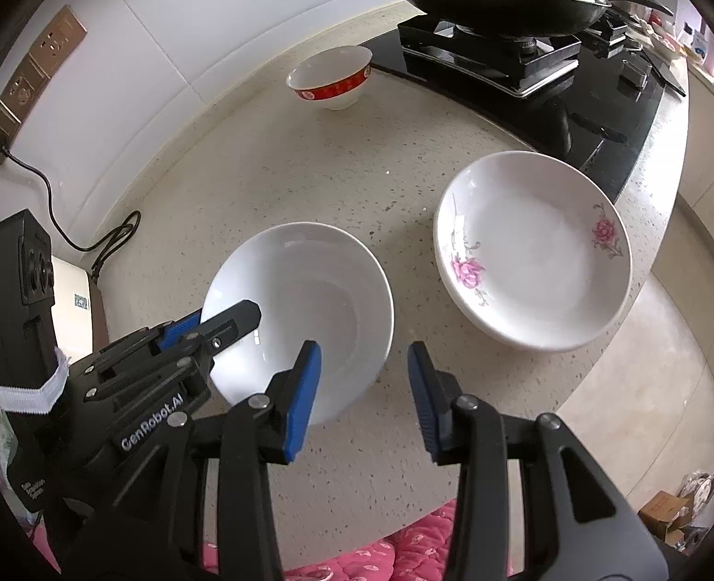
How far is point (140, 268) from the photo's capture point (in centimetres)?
33.0

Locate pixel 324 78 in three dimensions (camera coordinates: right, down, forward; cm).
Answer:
(-4.4, -27.4, 29.3)

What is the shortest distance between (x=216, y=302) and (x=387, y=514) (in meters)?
0.192

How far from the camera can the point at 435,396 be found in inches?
3.30

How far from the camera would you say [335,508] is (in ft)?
0.569

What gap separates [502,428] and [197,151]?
1.675 feet

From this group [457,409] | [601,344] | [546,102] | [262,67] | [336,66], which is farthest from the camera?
[262,67]

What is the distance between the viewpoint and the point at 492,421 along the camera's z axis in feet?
0.220

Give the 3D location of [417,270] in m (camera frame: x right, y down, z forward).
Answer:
(0.047, -0.015, 0.216)

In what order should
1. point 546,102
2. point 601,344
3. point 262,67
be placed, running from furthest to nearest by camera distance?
point 262,67 > point 546,102 > point 601,344

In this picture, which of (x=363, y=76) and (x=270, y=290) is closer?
(x=270, y=290)

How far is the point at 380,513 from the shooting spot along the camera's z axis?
0.164m

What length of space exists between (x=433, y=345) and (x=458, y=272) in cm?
5.5

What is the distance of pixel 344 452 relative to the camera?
0.187 meters

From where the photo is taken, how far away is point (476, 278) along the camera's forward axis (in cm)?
18.5

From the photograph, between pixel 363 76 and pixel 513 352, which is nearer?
pixel 513 352

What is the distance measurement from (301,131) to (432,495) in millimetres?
395

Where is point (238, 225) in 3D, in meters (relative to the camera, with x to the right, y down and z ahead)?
(-0.129, -0.070, 0.286)

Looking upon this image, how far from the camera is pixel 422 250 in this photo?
22.0 cm

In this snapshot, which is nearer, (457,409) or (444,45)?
(457,409)

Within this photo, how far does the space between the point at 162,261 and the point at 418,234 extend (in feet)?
1.061

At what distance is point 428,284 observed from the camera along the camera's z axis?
21.0 cm

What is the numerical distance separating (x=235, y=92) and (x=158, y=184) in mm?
208
